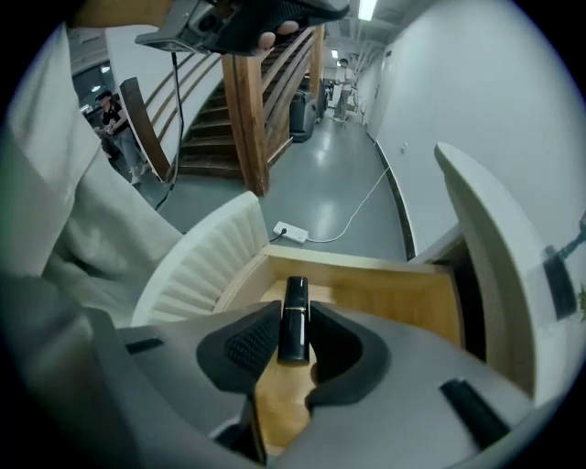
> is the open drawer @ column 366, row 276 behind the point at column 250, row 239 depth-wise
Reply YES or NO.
YES
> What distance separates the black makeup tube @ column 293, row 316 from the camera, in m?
0.104 m
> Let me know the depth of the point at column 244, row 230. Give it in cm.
12.9 cm
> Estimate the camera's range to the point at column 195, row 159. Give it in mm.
1230 mm
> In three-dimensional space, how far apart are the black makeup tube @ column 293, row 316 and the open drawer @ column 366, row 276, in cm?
12.0 cm
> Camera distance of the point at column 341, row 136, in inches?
86.8 in
